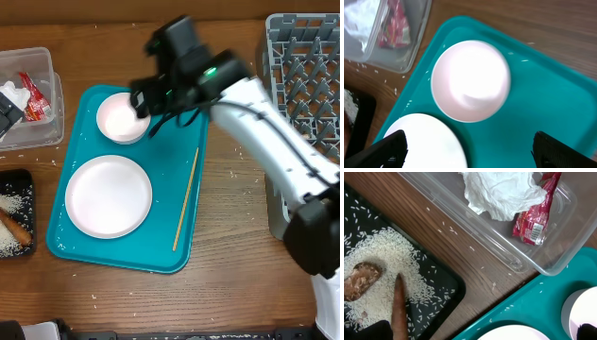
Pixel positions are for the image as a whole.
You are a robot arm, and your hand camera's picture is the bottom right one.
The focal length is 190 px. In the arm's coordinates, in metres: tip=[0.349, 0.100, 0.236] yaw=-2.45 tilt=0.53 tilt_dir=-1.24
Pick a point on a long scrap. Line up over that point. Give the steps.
Long scrap: at (399, 313)
Where the gripper would land: (456, 287)
Gap right in the image ≈ -0.086 m
Gap up in the image ≈ -0.037 m
Image right, in the arm's axes = (cos(yaw), sin(yaw)) = (cos(-2.45), sin(-2.45)) = (-0.770, -0.638)
Image up, in the arm's axes = (-sin(yaw), cos(yaw)) = (0.638, -0.770)
Move = gap right * image right + gap up * image up = -0.086 * (-0.770, -0.638) + (-0.037) * (0.638, -0.770) = (0.043, 0.083) m
Goal = tip + move = (0.349, 0.100) + (0.043, 0.083) = (0.392, 0.183) m
Length of the move = sqrt(0.043^2 + 0.083^2) = 0.093 m
Lined up to begin with (within 0.02 m)? 0.093 >= 0.02, so no
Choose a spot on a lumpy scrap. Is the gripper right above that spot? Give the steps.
Lumpy scrap: at (358, 280)
Where the gripper would land: (456, 287)
Gap right in the image ≈ -0.143 m
Gap up in the image ≈ 0.014 m
Image right, in the arm's axes = (cos(yaw), sin(yaw)) = (cos(-2.45), sin(-2.45)) = (-0.770, -0.638)
Image up, in the arm's axes = (-sin(yaw), cos(yaw)) = (0.638, -0.770)
Move = gap right * image right + gap up * image up = -0.143 * (-0.770, -0.638) + 0.014 * (0.638, -0.770) = (0.119, 0.080) m
Goal = tip + move = (0.349, 0.100) + (0.119, 0.080) = (0.468, 0.180) m
Length of the move = sqrt(0.119^2 + 0.080^2) = 0.143 m
Lined up (within 0.02 m)? 0.143 >= 0.02, so no
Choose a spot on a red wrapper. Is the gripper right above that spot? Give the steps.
Red wrapper: at (536, 212)
Where the gripper would land: (456, 287)
Gap right in the image ≈ 0.132 m
Gap up in the image ≈ 0.130 m
Image right, in the arm's axes = (cos(yaw), sin(yaw)) = (cos(-2.45), sin(-2.45)) = (-0.770, -0.638)
Image up, in the arm's axes = (-sin(yaw), cos(yaw)) = (0.638, -0.770)
Move = gap right * image right + gap up * image up = 0.132 * (-0.770, -0.638) + 0.130 * (0.638, -0.770) = (-0.019, -0.184) m
Goal = tip + move = (0.349, 0.100) + (-0.019, -0.184) = (0.330, -0.084) m
Length of the move = sqrt((-0.019)^2 + (-0.184)^2) = 0.185 m
Lined up (within 0.02 m)? 0.185 >= 0.02, so no
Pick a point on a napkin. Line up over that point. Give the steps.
Napkin: at (497, 182)
Where the gripper would land: (456, 287)
Gap right in the image ≈ 0.057 m
Gap up in the image ≈ 0.167 m
Image right, in the arm's axes = (cos(yaw), sin(yaw)) = (cos(-2.45), sin(-2.45)) = (-0.770, -0.638)
Image up, in the arm's axes = (-sin(yaw), cos(yaw)) = (0.638, -0.770)
Move = gap right * image right + gap up * image up = 0.057 * (-0.770, -0.638) + 0.167 * (0.638, -0.770) = (0.063, -0.165) m
Goal = tip + move = (0.349, 0.100) + (0.063, -0.165) = (0.412, -0.065) m
Length of the move = sqrt(0.063^2 + (-0.165)^2) = 0.177 m
Lined up to begin with (within 0.02 m)? 0.177 >= 0.02, so no
